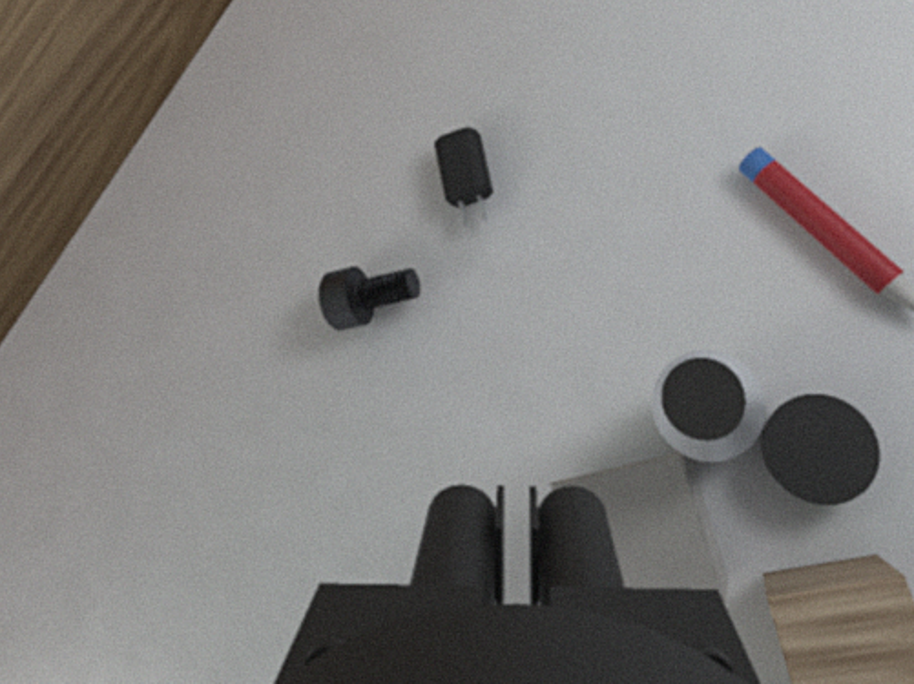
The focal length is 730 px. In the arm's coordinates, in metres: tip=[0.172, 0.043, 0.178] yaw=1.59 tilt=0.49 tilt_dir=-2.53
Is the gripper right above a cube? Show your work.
Cube: pixel (659, 524)
Spot straight below the gripper: (651, 484)
Gap right in the image ≈ 0.003 m
Gap up in the image ≈ -0.017 m
Image right, in the arm's axes = (cos(yaw), sin(yaw)) = (cos(1.59), sin(1.59)) = (-0.019, 1.000)
Image up, in the arm's axes = (-sin(yaw), cos(yaw)) = (-1.000, -0.019)
Move = gap right × image right + gap up × image up = 0.003 × (-0.019, 1.000) + (-0.017) × (-1.000, -0.019) = (0.017, 0.003) m
Target = tip + move = (0.172, 0.043) + (0.017, 0.003) = (0.189, 0.046) m
Length of the move = √(0.017² + 0.003²) = 0.017 m
Lined up (within 0.02 m)? 0.017 < 0.02, so yes
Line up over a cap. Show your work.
Cap: pixel (820, 449)
Spot straight below the gripper: (651, 484)
Gap right in the image ≈ 0.076 m
Gap up in the image ≈ 0.016 m
Image right, in the arm's axes = (cos(yaw), sin(yaw)) = (cos(1.59), sin(1.59)) = (-0.019, 1.000)
Image up, in the arm's axes = (-sin(yaw), cos(yaw)) = (-1.000, -0.019)
Move = gap right × image right + gap up × image up = 0.076 × (-0.019, 1.000) + 0.016 × (-1.000, -0.019) = (-0.017, 0.076) m
Target = tip + move = (0.172, 0.043) + (-0.017, 0.076) = (0.155, 0.119) m
Length of the move = √((-0.017)² + 0.076²) = 0.078 m
Lined up before moving (within 0.02 m)? 0.078 ≥ 0.02, so no
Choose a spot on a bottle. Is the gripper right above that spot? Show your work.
Bottle: pixel (708, 405)
Spot straight below the gripper: (651, 484)
Gap right in the image ≈ 0.030 m
Gap up in the image ≈ 0.030 m
Image right, in the arm's axes = (cos(yaw), sin(yaw)) = (cos(1.59), sin(1.59)) = (-0.019, 1.000)
Image up, in the arm's axes = (-sin(yaw), cos(yaw)) = (-1.000, -0.019)
Move = gap right × image right + gap up × image up = 0.030 × (-0.019, 1.000) + 0.030 × (-1.000, -0.019) = (-0.031, 0.029) m
Target = tip + move = (0.172, 0.043) + (-0.031, 0.029) = (0.141, 0.072) m
Length of the move = √((-0.031)² + 0.029²) = 0.042 m
Lined up (within 0.02 m)? 0.042 ≥ 0.02, so no
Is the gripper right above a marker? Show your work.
Marker: pixel (830, 230)
Spot straight below the gripper: (651, 484)
Gap right in the image ≈ 0.092 m
Gap up in the image ≈ 0.126 m
Image right, in the arm's axes = (cos(yaw), sin(yaw)) = (cos(1.59), sin(1.59)) = (-0.019, 1.000)
Image up, in the arm's axes = (-sin(yaw), cos(yaw)) = (-1.000, -0.019)
Move = gap right × image right + gap up × image up = 0.092 × (-0.019, 1.000) + 0.126 × (-1.000, -0.019) = (-0.128, 0.090) m
Target = tip + move = (0.172, 0.043) + (-0.128, 0.090) = (0.044, 0.133) m
Length of the move = √((-0.128)² + 0.090²) = 0.156 m
Lined up (within 0.02 m)? 0.156 ≥ 0.02, so no
